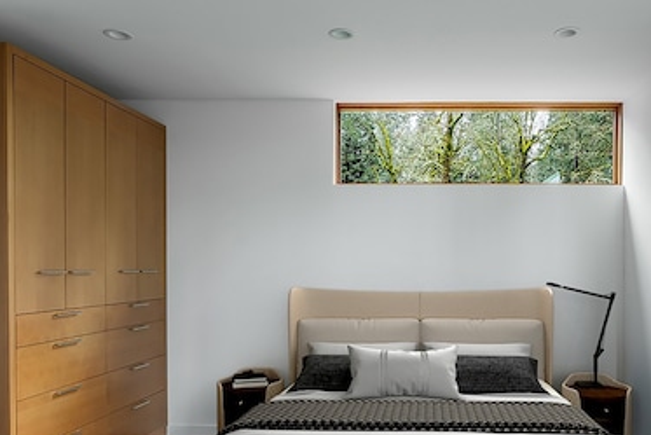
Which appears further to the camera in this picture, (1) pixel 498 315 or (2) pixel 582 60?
(1) pixel 498 315

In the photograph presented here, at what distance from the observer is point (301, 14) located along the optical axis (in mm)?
3100

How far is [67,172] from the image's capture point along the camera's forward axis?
361 centimetres

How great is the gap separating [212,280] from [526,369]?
2.31 metres

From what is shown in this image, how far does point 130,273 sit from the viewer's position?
13.8ft

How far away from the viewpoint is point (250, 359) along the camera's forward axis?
4.55 m

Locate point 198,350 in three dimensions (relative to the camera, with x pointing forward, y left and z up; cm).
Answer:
(464, 90, -96)

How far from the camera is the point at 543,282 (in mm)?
4285

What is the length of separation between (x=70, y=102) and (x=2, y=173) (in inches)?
27.5

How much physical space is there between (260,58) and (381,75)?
2.46 feet

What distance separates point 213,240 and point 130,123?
949 millimetres

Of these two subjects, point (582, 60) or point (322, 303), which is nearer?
point (582, 60)

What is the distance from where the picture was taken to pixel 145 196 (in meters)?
4.44

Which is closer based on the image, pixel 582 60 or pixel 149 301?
pixel 582 60

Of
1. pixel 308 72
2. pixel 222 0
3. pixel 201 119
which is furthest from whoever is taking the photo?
pixel 201 119

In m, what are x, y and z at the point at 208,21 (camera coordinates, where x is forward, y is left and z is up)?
(3.25, 0.55, 0.93)

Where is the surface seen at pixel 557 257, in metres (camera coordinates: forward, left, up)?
(4.28, -1.64, -0.28)

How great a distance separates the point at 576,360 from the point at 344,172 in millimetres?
2155

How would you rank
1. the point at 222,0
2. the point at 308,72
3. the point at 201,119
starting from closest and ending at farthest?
the point at 222,0, the point at 308,72, the point at 201,119

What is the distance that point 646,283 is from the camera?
3.75 m

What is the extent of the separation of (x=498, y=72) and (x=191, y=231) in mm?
2405

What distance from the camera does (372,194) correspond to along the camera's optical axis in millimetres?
4516

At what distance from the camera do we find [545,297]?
4.16 metres
